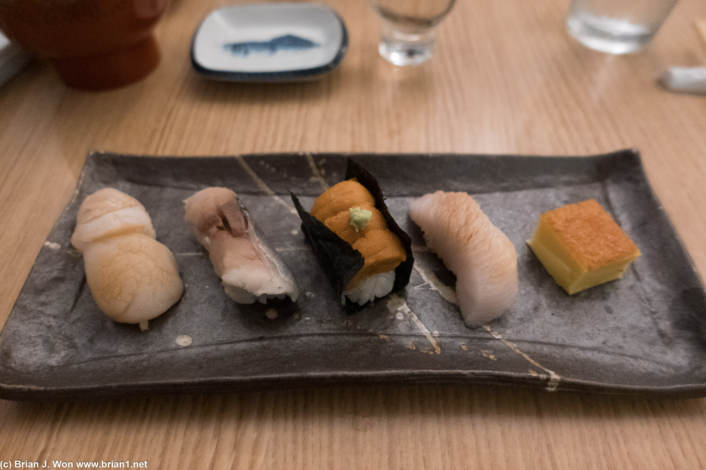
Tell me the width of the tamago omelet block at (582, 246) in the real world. The breadth of the tamago omelet block at (582, 246) is about 1.6 in.
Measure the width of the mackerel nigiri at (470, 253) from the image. A gripper closing on the mackerel nigiri at (470, 253) needs an opening of about 1.1 in.
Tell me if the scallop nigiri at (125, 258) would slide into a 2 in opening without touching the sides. yes
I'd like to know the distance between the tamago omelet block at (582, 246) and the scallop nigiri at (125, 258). A straight line from the tamago omelet block at (582, 246) to the scallop nigiri at (125, 258) would be 7.5 in long.
